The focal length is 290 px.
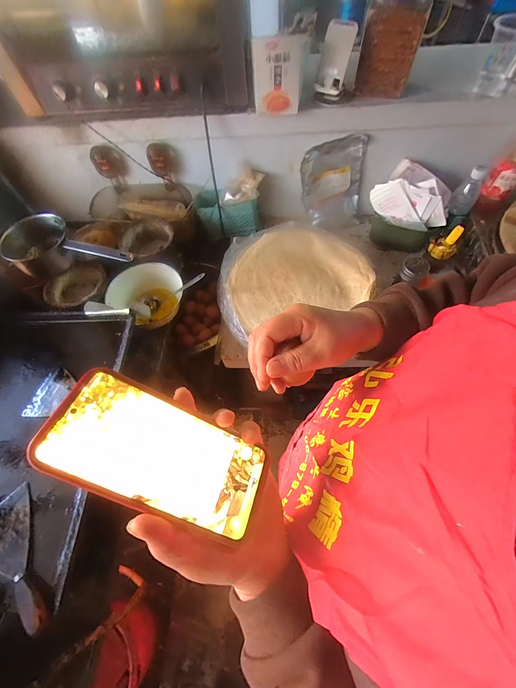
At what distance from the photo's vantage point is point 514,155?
0.69m

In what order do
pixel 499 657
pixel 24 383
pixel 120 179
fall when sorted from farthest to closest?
pixel 120 179
pixel 24 383
pixel 499 657

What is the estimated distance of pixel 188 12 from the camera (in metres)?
0.60

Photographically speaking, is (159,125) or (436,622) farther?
(159,125)

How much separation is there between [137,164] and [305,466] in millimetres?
909

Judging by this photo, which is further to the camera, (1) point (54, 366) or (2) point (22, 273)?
(2) point (22, 273)

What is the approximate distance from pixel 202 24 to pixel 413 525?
91.9cm

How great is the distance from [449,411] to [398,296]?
0.17 metres

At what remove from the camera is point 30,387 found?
1.982 ft

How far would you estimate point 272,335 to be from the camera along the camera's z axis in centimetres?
25.8

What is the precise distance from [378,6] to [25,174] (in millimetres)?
1045

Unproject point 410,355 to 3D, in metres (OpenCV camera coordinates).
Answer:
(0.141, 0.011, 0.266)

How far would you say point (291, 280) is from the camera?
78.2 cm

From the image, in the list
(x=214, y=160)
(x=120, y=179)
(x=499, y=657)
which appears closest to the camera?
(x=499, y=657)

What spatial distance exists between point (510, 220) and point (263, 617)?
0.96 m

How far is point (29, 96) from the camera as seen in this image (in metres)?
0.71

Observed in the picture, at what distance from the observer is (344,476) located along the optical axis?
0.25m

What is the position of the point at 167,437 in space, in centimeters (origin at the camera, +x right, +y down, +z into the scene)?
(-7.2, 7.4, 22.8)

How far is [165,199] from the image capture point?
937 millimetres

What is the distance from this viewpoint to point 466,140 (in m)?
0.77

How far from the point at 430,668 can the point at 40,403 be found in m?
0.68

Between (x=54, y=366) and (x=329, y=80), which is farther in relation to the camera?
(x=329, y=80)

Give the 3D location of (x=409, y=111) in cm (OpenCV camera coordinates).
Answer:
(37.9, -58.2, 72.2)
